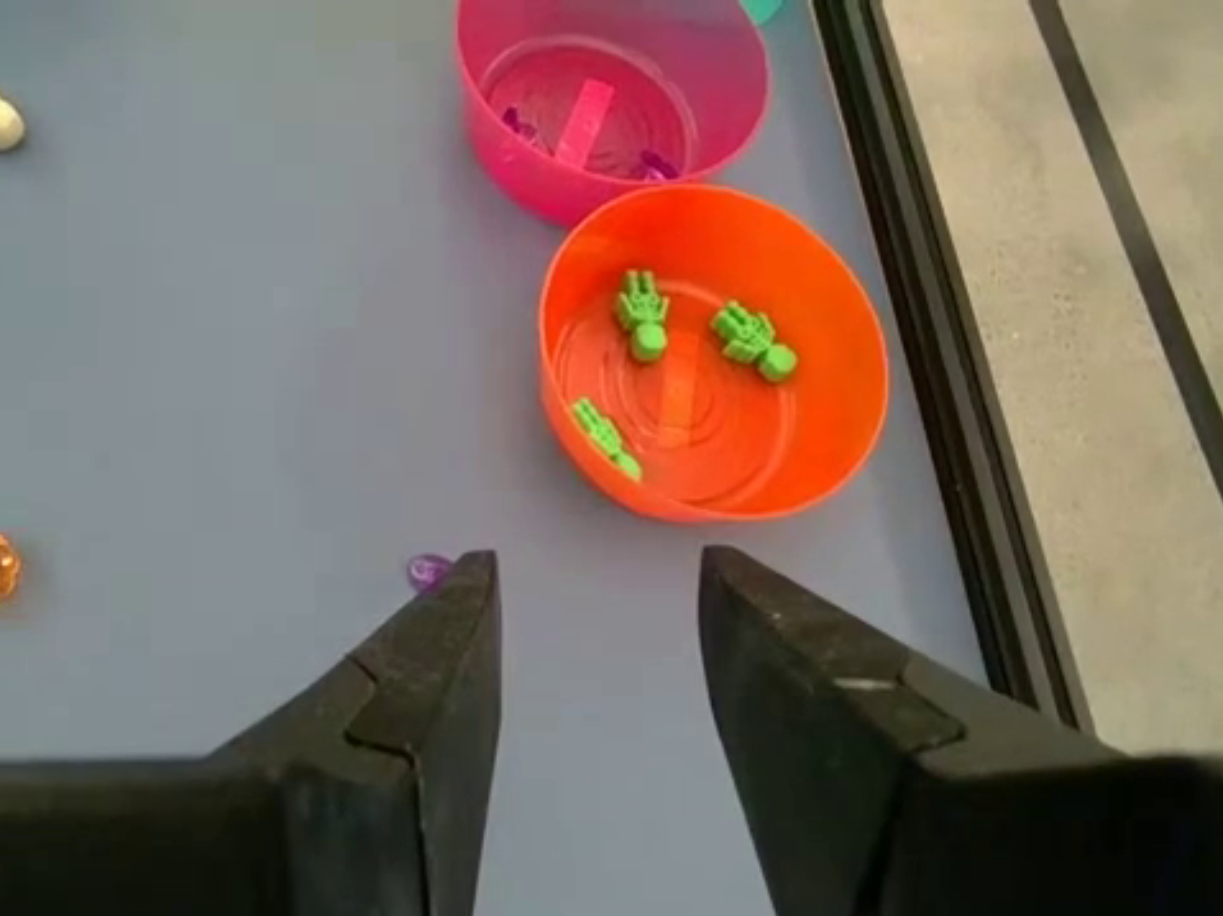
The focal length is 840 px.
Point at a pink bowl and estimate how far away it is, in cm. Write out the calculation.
Location: (520, 154)
Endpoints: (464, 115), (763, 115)
Apparent size = 763 − 464 = 299 px
Actual size ≈ 11.0 cm
Depth = focal length × actual size ÷ apparent size = 840 × 11.0 ÷ 299 = 30.9 cm
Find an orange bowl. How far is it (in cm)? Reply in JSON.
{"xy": [827, 436], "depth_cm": 28.6}
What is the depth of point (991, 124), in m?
1.53
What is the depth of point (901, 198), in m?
0.34
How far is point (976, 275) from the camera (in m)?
1.40
